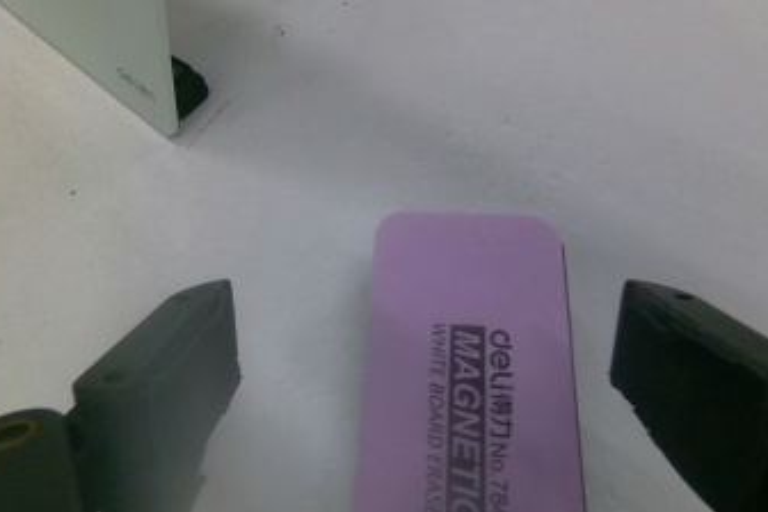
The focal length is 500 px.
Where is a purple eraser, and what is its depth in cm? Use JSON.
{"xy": [472, 476], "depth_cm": 11.0}
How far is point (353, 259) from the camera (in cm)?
16.3
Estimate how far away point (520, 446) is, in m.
0.111
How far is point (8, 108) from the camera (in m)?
0.197
